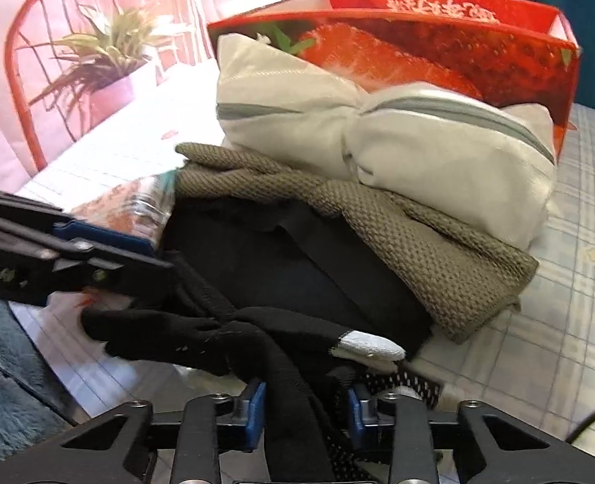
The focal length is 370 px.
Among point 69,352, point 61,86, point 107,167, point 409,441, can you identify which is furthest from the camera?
point 61,86

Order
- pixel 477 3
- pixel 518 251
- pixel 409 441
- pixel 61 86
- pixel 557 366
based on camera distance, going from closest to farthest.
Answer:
pixel 409 441, pixel 557 366, pixel 518 251, pixel 477 3, pixel 61 86

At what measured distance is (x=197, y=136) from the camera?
1.347ft

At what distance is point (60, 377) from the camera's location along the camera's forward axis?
20.8 cm

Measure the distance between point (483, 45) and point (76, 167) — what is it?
1.590 feet

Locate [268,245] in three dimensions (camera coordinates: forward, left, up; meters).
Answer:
(0.225, 0.017, -0.002)

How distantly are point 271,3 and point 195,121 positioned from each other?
17.6cm

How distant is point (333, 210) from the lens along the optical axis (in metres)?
0.219

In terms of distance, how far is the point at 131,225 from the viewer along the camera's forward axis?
0.234 m

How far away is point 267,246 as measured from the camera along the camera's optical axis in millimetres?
225

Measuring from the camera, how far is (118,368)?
20.7 cm

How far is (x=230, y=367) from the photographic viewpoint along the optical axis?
5.68 inches

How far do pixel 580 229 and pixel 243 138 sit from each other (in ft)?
0.848

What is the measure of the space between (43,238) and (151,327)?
5.9 centimetres

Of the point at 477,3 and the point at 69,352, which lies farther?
the point at 477,3

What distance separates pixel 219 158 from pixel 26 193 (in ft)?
1.214

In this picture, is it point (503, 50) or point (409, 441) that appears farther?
point (503, 50)

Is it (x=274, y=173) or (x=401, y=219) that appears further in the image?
(x=274, y=173)

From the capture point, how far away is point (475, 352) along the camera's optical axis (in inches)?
6.79

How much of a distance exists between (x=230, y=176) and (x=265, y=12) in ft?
0.732

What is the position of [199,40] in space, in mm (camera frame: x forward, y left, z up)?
(682, 201, 424)

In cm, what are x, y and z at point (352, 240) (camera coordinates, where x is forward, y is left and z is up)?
(20.7, -3.0, 0.1)

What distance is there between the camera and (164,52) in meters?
0.626
